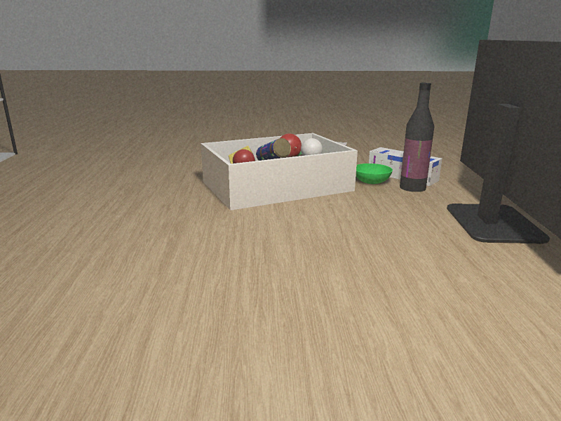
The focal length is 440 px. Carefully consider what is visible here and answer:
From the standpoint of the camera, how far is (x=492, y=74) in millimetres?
1081

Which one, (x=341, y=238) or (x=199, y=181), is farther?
(x=199, y=181)

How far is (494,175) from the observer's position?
100.4 centimetres

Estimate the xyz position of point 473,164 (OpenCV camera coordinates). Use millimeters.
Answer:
(518, -123, 1186)

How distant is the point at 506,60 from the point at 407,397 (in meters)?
0.82

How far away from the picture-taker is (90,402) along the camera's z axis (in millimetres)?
543

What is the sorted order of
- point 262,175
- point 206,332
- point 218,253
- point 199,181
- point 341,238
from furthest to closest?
point 199,181, point 262,175, point 341,238, point 218,253, point 206,332

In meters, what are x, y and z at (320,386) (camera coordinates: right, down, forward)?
(0.052, 0.227, 0.571)

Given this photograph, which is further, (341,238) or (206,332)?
(341,238)

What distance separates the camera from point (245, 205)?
1.16 meters

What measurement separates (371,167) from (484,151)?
37.2cm

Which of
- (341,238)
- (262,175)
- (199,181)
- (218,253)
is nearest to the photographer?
(218,253)

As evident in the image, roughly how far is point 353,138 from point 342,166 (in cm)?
74.2

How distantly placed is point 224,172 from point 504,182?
0.67 metres

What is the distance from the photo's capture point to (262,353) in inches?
24.76

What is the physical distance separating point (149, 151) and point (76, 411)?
1287 millimetres

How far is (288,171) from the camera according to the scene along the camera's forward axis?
1.17m

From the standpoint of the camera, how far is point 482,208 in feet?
3.48

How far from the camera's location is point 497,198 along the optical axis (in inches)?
40.06

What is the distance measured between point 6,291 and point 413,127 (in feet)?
3.38

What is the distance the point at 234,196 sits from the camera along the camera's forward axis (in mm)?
1132

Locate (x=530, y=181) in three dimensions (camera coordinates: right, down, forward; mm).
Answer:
(507, -59, 897)
